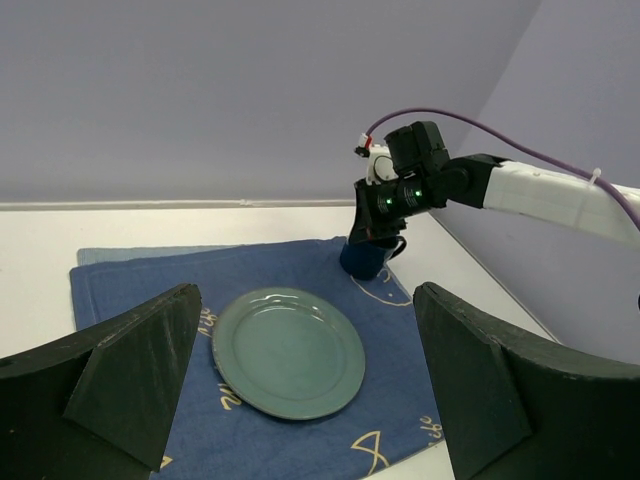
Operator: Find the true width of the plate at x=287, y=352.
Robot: 21.6 centimetres
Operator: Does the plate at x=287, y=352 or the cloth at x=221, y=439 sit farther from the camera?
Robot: the plate
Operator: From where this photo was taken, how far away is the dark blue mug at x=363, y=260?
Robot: 70.2 centimetres
